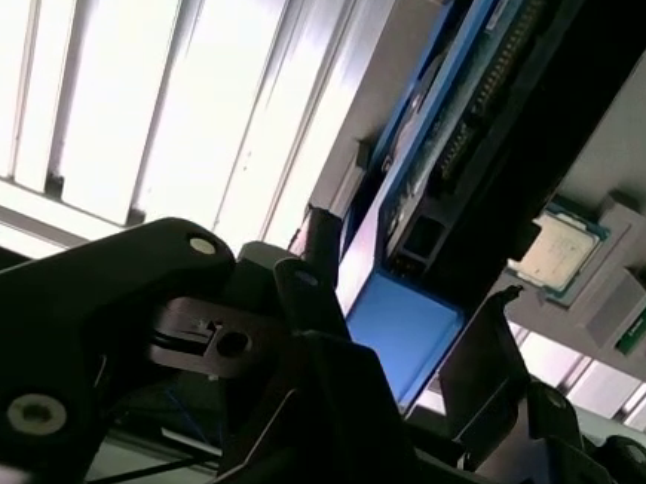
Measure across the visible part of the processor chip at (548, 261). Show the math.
Real span ≈ 3.2 cm
Edges: (535, 284), (573, 220)
Apparent span = √((573 − 535)² + (284 − 220)²) = 74 px
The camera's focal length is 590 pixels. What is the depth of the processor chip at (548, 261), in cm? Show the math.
Distance = focal length × real span / apparent span = 590 × 3.2 / 74 = 25.5 cm
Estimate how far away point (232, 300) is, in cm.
10.5
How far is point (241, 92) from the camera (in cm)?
24.9
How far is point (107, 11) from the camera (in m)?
0.236
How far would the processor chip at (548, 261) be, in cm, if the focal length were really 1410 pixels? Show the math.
Distance = focal length × real span / apparent span = 1410 × 3.2 / 74 = 61.0 cm
